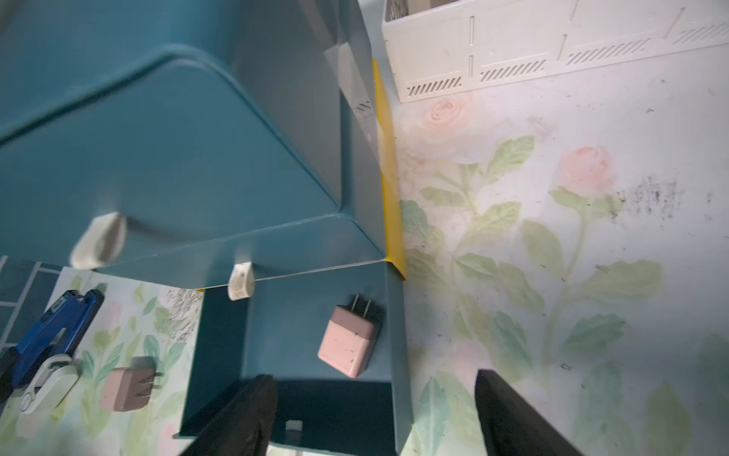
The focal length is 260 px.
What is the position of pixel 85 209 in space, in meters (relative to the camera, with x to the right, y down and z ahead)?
(-0.109, -0.009, 0.100)

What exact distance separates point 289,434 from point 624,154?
358 mm

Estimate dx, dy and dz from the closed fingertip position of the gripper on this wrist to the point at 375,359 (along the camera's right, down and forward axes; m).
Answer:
(0.008, 0.057, 0.141)

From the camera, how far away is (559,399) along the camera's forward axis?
186 millimetres

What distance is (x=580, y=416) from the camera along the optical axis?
0.180 m

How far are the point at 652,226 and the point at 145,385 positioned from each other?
1.743 feet

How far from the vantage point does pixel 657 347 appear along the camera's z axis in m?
0.178

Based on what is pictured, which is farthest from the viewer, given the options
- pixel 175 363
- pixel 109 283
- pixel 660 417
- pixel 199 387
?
pixel 109 283

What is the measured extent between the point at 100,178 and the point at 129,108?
0.039 metres

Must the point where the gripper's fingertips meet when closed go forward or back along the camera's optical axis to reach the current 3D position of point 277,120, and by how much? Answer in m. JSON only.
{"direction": "back", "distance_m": 0.023}

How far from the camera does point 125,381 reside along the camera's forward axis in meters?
0.296

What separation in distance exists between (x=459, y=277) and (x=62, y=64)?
0.812 ft

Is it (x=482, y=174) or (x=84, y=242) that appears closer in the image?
(x=84, y=242)

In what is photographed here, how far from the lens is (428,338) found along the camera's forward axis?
0.748 ft

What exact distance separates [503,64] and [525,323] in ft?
0.783

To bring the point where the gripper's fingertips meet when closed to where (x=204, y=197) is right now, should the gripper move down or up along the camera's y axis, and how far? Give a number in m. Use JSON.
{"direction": "up", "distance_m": 0.064}

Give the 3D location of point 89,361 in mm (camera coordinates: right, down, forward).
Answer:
(-398, 170, 366)

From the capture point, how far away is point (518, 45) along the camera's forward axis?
248 millimetres

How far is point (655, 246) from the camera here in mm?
197

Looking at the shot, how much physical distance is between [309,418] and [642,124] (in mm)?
390

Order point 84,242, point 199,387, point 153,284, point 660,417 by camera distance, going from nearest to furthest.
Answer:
point 84,242 → point 660,417 → point 199,387 → point 153,284

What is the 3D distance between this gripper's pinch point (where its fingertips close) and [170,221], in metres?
0.105

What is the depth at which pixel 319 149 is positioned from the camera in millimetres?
97

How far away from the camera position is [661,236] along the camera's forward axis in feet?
0.647

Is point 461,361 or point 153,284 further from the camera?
point 153,284

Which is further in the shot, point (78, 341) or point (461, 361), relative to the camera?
point (78, 341)

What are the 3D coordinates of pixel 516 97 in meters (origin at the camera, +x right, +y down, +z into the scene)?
(0.161, -0.137, 0.274)
